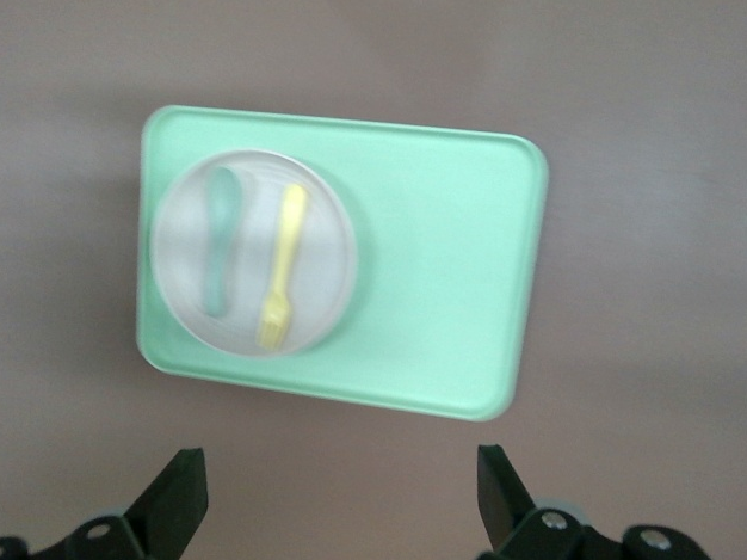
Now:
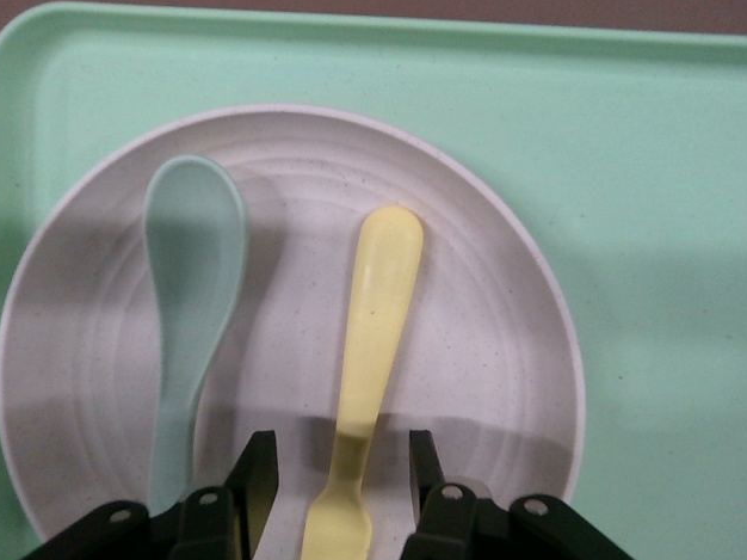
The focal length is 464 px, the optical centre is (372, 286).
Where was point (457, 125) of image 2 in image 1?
[320, 153]
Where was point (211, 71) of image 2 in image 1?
[230, 130]
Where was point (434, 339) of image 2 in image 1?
[313, 234]
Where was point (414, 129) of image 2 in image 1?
[305, 154]
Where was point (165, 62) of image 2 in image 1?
[212, 126]
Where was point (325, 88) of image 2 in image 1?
[272, 138]
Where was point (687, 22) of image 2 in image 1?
[403, 116]
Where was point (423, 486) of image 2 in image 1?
on the gripper
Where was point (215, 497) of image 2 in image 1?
on the gripper
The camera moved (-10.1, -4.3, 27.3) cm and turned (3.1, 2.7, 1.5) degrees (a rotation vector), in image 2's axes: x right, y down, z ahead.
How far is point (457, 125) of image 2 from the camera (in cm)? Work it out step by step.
Same point in image 1: (320, 153)
Lens distortion: small
Corrected for the turn = (320, 153) rotated by (-3.1, -2.7, -1.5) degrees = (295, 181)
Disparity in x = 295 - 457 = -162 px
Pixels from centre = 295 - 372 = -77 px
Depth = (focal length * move right - pixels from centre * move ahead) / disparity = (464 * (-10.1) - (-77) * 27.3) / (-162) = (-4686.4 - (-2102.1)) / (-162) = -2584.3 / (-162) = 16.0 cm
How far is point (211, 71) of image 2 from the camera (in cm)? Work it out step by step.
Same point in image 1: (230, 130)
Lens distortion: small
Corrected for the turn = (230, 130) rotated by (-3.1, -2.7, -1.5) degrees = (205, 159)
Disparity in y = 159 - 71 = 88 px
Pixels from centre = 159 - 286 = -127 px
Depth = (focal length * move down - pixels from centre * move ahead) / disparity = (464 * (-4.3) - (-127) * 27.3) / 88 = (-1995.2 - (-3467.1)) / 88 = 1471.9 / 88 = 16.7 cm
